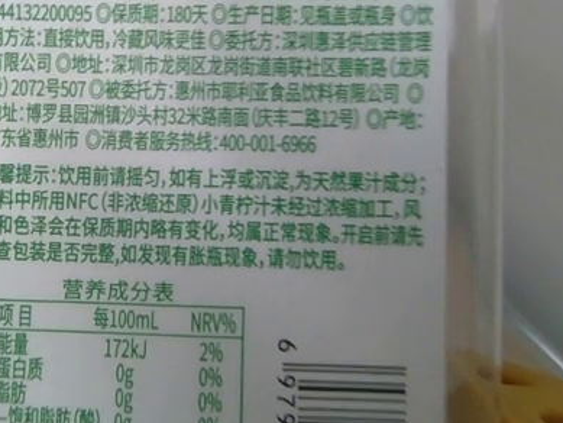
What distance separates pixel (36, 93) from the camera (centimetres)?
Looks like 6.0 cm.
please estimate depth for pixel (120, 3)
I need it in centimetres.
I'd estimate 6.1 cm.
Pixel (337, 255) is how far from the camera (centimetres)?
Roughly 6.3 cm from the viewpoint.
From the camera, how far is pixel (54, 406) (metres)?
About 0.061 m.
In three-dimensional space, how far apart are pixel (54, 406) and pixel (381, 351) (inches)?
Somewhere around 1.4 in.
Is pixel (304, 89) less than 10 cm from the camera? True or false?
true
